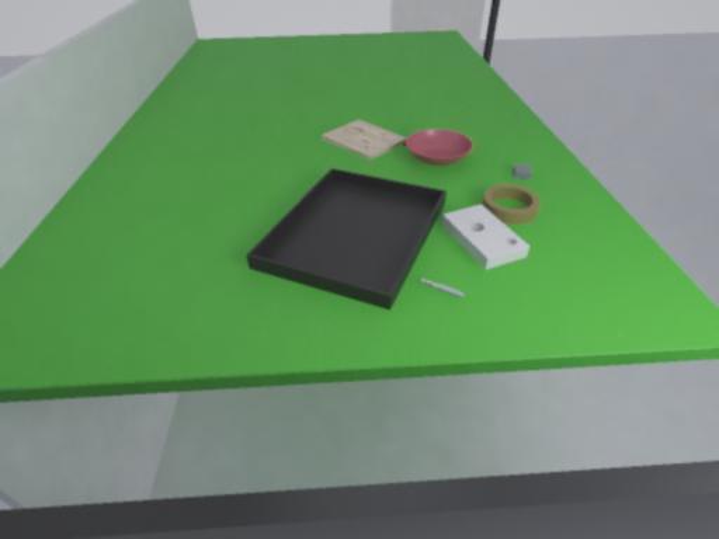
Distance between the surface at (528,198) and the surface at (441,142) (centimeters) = 28.6 cm
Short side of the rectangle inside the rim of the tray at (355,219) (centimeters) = 23.6 cm
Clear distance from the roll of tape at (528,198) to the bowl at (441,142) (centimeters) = 11.4 cm
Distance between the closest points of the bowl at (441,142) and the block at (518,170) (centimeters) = 9.4 cm
